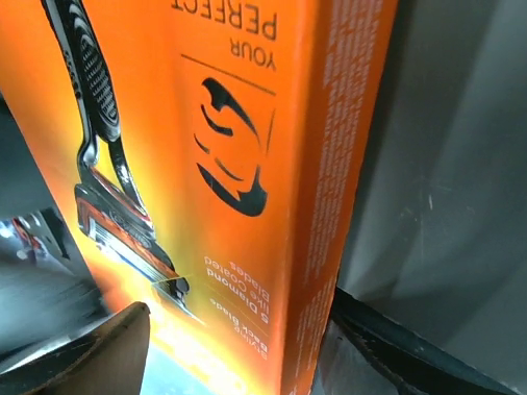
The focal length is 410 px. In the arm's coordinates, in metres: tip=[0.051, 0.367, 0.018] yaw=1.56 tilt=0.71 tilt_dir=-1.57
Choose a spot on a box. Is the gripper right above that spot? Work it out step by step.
Box: at (196, 129)
Where the gripper would land: (231, 308)
Gap right in the picture ≈ 0.004 m
Gap up in the picture ≈ 0.084 m
Picture right, in the arm's axes = (cos(yaw), sin(yaw)) = (cos(1.56), sin(1.56)) = (0.011, 1.000)
Picture up, in the arm's axes = (-sin(yaw), cos(yaw)) = (-1.000, 0.011)
Move = gap right × picture right + gap up × picture up = 0.004 × (0.011, 1.000) + 0.084 × (-1.000, 0.011) = (-0.084, 0.005) m
Goal = tip + move = (0.051, 0.367) + (-0.084, 0.005) = (-0.033, 0.372) m
Length of the move = √((-0.084)² + 0.005²) = 0.084 m
Lined up (within 0.02 m)? 0.084 ≥ 0.02, so no
